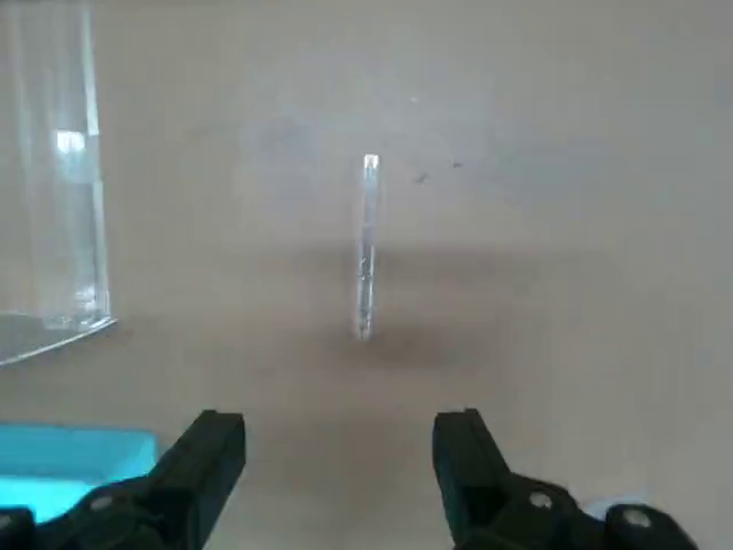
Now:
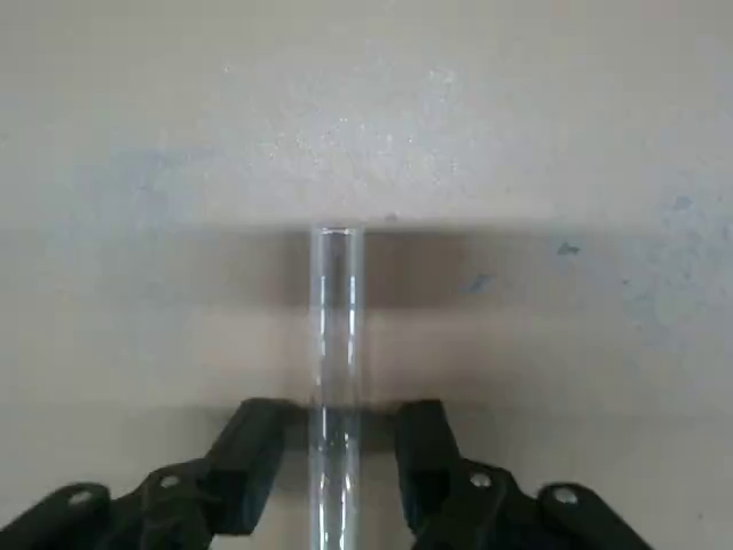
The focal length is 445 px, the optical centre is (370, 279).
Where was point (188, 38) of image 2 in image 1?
[320, 86]
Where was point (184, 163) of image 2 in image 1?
[317, 131]
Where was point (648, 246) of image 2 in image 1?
[484, 165]
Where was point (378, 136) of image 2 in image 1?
[388, 123]
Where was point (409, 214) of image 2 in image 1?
[398, 152]
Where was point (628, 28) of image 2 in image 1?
[475, 87]
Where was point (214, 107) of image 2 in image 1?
[329, 111]
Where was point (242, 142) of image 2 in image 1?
[338, 124]
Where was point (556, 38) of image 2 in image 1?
[451, 89]
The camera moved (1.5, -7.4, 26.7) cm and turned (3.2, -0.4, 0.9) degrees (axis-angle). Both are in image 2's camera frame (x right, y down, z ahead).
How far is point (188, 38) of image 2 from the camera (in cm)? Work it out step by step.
In image 1: (320, 86)
Lens distortion: small
Without the rotation = (320, 86) rotated by (-3.2, 0.4, -0.9) degrees = (321, 116)
Parallax in x = 321 - 188 = 133 px
Pixels from centre = 321 - 370 = -49 px
Depth = (focal length * move right - pixels from centre * move ahead) / parallax = (445 * 1.5 - (-49) * 26.7) / 133 = (667.5 - (-1308.3)) / 133 = 1975.8 / 133 = 14.9 cm
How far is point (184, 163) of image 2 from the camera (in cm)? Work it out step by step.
In image 1: (317, 131)
Lens distortion: small
Without the rotation = (317, 131) rotated by (-3.2, 0.4, -0.9) degrees = (319, 159)
Parallax in x = 319 - 184 = 135 px
Pixels from centre = 319 - 370 = -51 px
Depth = (focal length * move right - pixels from centre * move ahead) / parallax = (445 * 1.5 - (-51) * 26.7) / 135 = (667.5 - (-1361.7)) / 135 = 2029.2 / 135 = 15.0 cm
